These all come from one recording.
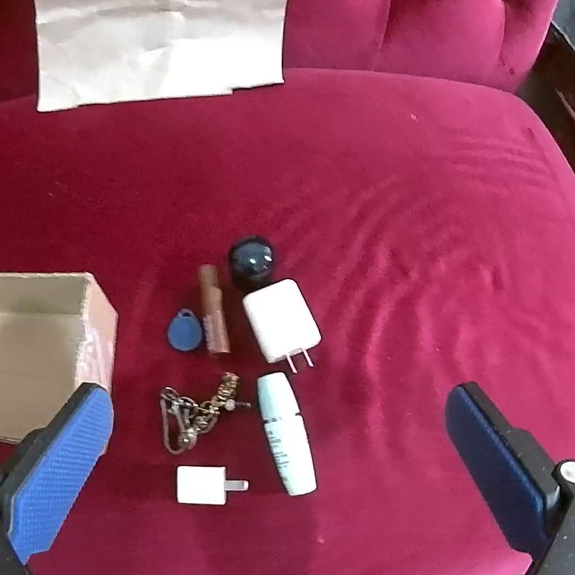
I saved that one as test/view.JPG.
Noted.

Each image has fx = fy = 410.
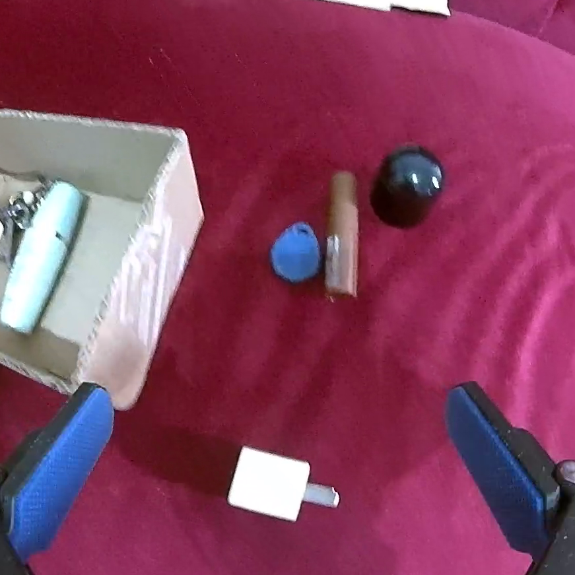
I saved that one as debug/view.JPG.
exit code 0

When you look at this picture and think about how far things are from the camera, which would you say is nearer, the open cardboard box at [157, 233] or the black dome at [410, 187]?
open cardboard box

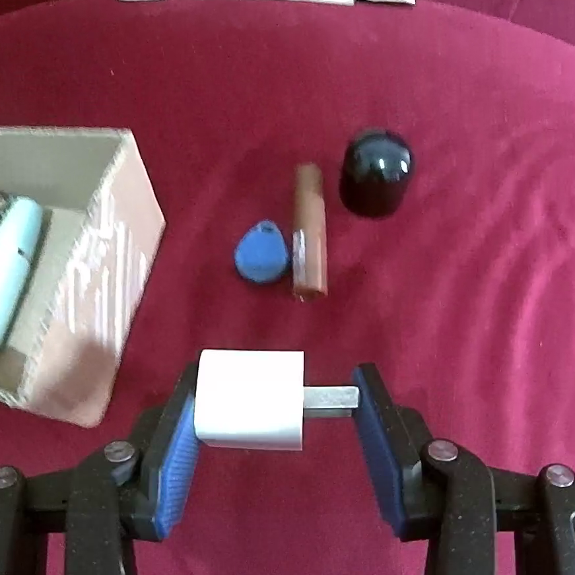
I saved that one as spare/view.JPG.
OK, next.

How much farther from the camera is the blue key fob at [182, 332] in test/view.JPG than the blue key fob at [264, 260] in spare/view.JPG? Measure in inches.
4.0

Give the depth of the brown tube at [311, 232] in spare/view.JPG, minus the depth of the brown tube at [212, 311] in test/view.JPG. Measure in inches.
-4.2

